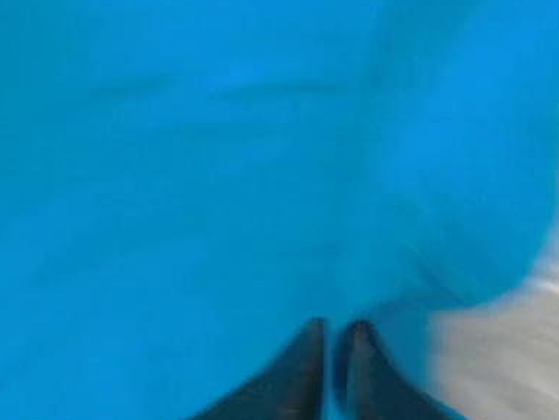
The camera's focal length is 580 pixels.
From the viewpoint of this photo, the spot at pixel column 128, row 240 is 28.9 cm away.
From the viewpoint of this photo, the spot at pixel column 297, row 91 is 27.6 cm away.
The spot at pixel column 477, row 274 lies at roughly 28.1 cm from the camera.
The spot at pixel column 185, row 54 lies at roughly 27.9 cm from the camera.
